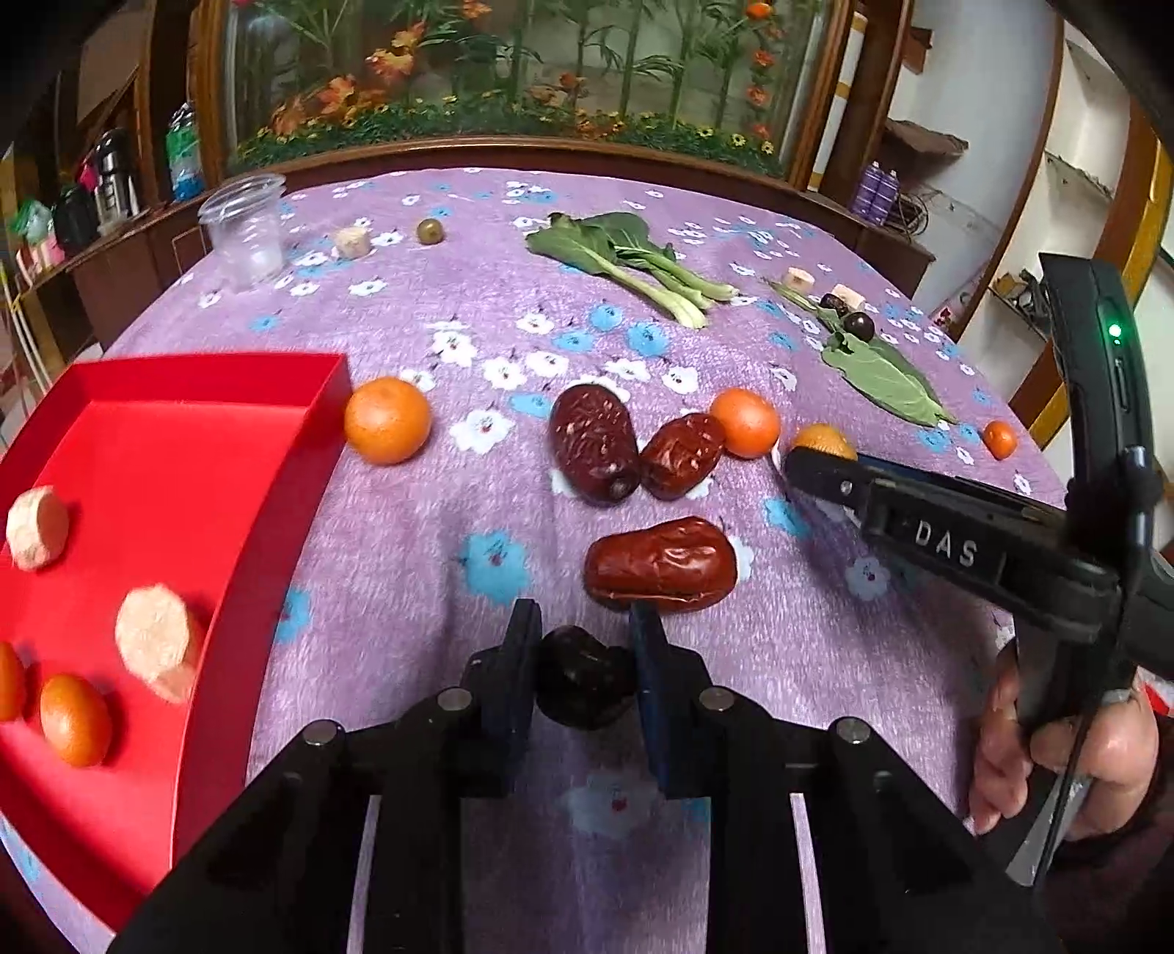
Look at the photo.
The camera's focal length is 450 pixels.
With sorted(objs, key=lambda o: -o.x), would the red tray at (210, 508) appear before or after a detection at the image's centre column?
after
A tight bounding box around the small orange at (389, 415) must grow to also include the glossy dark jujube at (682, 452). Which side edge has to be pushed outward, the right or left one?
right
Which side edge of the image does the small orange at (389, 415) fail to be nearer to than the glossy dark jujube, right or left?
right
